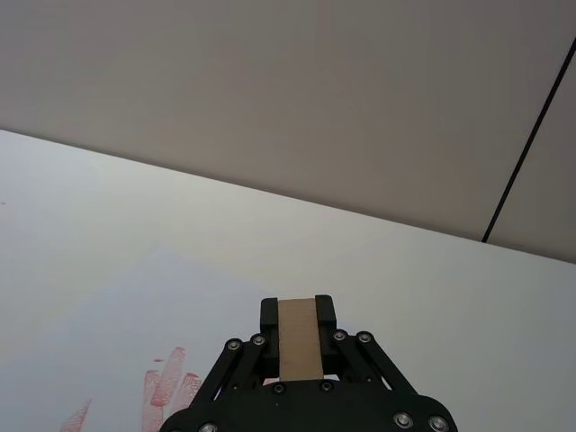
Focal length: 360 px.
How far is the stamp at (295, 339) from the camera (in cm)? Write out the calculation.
Physical span ~ 1.6 cm
Edges: (279, 340), (319, 338)
Apparent span = sqrt((319 - 279)**2 + (340 - 338)**2) = 40 px
Depth = focal length * physical span / apparent span = 360 * 1.6 / 40 = 14.4 cm
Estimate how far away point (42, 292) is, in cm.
29.3
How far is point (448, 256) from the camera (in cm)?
34.5
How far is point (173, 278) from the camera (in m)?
0.311
